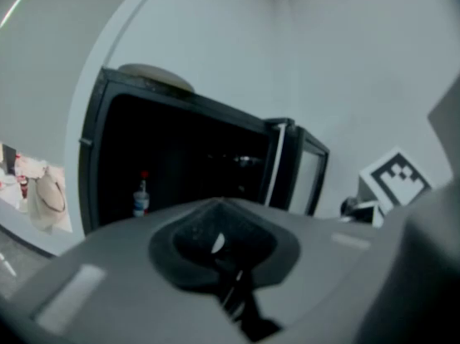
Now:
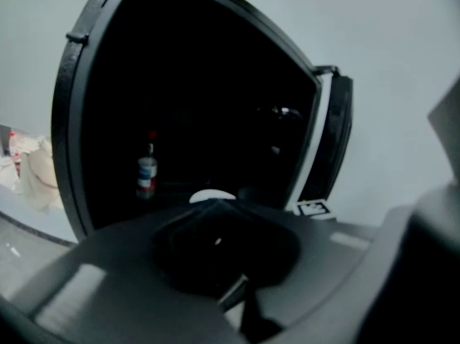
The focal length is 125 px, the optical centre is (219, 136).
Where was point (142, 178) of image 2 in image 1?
[136, 209]
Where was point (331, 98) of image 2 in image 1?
[284, 144]
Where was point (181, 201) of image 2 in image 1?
hidden
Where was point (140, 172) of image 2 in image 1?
[134, 204]
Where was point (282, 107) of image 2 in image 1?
[242, 156]
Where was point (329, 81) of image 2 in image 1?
[283, 130]
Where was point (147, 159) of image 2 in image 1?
[141, 193]
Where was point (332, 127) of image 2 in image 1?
[283, 172]
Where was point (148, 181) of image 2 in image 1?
[141, 212]
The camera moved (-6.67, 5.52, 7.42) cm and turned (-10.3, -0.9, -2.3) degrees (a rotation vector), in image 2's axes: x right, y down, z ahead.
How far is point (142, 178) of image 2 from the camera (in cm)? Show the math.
In image 1: (136, 209)
Lens distortion: too large to triangulate
Depth by eye ≈ 32.1 cm
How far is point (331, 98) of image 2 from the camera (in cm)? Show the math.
In image 1: (284, 144)
Lens distortion: too large to triangulate
Depth by eye ≈ 18.9 cm
